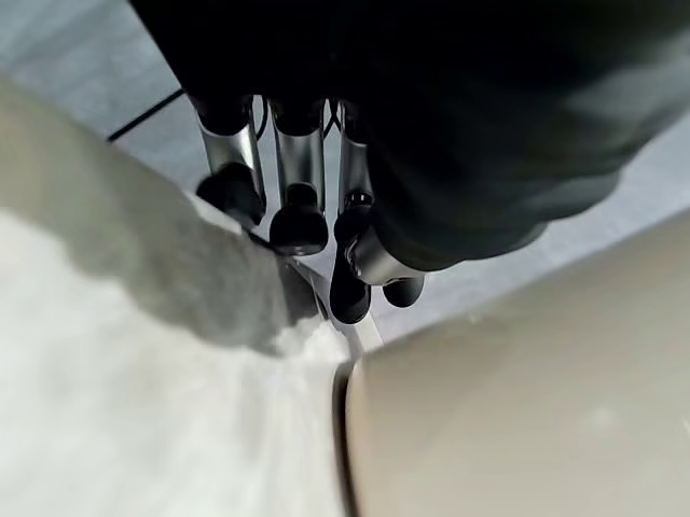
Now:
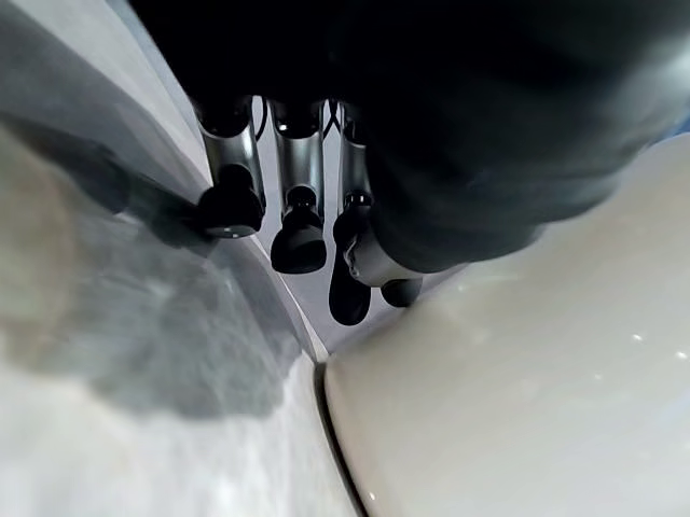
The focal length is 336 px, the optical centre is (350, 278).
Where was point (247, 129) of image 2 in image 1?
on the gripper
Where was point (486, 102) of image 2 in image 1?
on the gripper
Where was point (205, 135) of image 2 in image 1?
on the gripper
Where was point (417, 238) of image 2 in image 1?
on the gripper
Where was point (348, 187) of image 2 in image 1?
on the gripper
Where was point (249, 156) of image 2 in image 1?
on the gripper
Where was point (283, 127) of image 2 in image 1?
on the gripper
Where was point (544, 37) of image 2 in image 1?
on the gripper
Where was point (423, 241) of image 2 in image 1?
on the gripper
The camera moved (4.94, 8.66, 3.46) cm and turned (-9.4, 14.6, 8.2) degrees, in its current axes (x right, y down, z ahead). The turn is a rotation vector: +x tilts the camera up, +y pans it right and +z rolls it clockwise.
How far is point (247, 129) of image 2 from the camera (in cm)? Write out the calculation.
Match in image 1: it moves with the camera, so can't triangulate
Depth by eye ≈ 10.7 cm
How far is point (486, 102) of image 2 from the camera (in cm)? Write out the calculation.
Match in image 1: it moves with the camera, so can't triangulate
Depth by eye ≈ 4.8 cm
